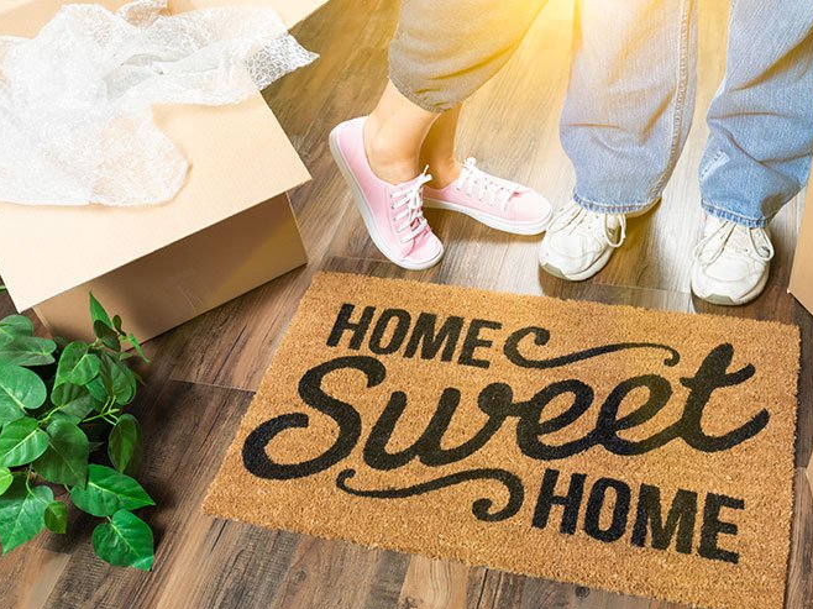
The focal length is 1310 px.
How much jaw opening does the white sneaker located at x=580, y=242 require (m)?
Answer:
0.11 m.
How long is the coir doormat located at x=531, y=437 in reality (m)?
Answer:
0.72 m.
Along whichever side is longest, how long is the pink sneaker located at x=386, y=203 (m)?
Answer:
0.25 m.
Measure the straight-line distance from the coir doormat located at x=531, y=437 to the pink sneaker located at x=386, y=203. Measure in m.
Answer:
0.44 m.
